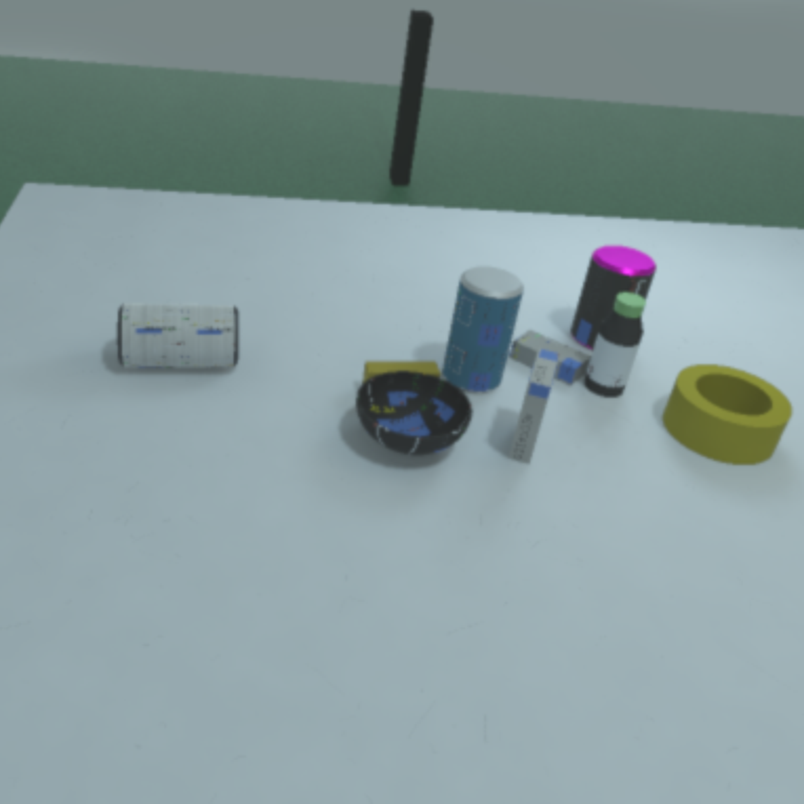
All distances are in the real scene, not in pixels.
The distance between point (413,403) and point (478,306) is 0.118 m.
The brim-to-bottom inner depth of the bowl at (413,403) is 0.042 m.
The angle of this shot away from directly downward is 56°.
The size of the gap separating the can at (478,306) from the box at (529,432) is 0.054 m.
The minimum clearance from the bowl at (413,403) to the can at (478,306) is 0.056 m.
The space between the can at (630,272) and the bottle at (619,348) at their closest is 0.052 m.
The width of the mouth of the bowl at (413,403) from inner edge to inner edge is 0.106 m.
